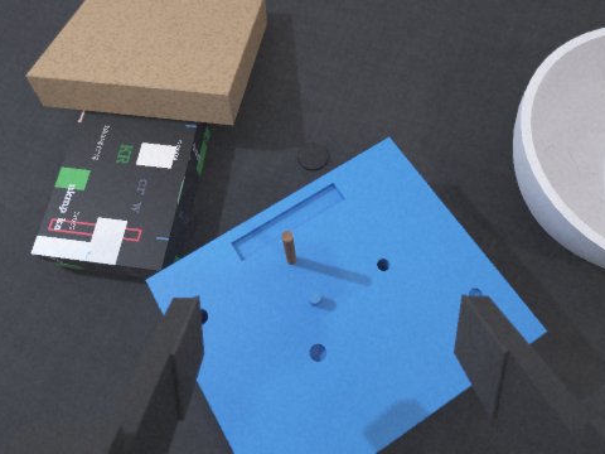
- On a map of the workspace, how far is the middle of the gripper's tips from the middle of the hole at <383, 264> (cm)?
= 4
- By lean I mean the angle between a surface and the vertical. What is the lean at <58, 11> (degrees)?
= 90
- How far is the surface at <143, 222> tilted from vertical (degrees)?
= 90
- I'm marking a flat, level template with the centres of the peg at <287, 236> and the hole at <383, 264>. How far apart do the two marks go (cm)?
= 4
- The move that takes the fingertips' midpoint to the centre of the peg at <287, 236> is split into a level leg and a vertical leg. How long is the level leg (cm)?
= 4
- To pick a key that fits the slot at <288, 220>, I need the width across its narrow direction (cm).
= 1
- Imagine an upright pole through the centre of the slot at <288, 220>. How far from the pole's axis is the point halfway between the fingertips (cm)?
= 6
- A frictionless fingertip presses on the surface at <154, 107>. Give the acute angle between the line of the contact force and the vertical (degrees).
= 75
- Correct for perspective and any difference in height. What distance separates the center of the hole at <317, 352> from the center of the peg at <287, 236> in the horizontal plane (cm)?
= 4
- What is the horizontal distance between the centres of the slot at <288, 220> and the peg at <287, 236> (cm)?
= 2
